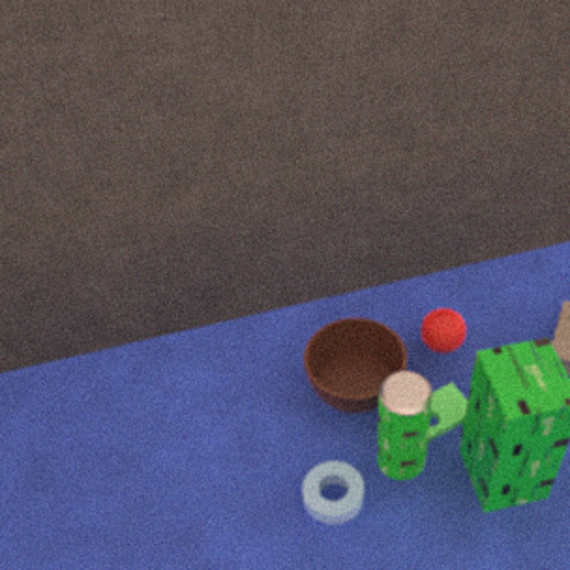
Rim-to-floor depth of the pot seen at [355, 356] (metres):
0.047
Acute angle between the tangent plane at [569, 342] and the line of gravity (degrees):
90
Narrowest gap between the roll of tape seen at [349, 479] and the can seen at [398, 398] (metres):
0.027
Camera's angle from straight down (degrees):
44
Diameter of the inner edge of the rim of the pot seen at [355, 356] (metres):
0.112
